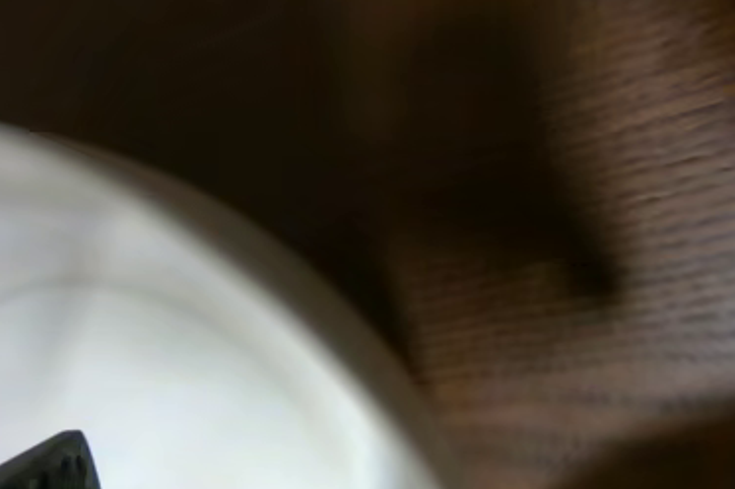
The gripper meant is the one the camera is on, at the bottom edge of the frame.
**Does the white bowl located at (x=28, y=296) sit on the left-hand side of the gripper in this picture? Yes or no?**
Yes.

**gripper pushed 3 centimetres where it points... still short of the white bowl? Yes or no?**
Yes.

